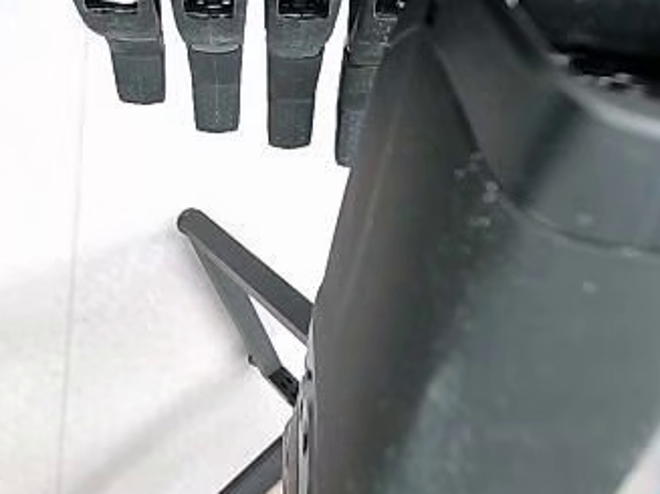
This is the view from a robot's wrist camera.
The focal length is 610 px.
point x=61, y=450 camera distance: 0.755 m
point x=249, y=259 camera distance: 0.652 m
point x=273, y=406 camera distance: 0.998 m
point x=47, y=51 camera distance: 0.525 m
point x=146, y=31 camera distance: 0.120 m
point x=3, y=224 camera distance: 0.576 m
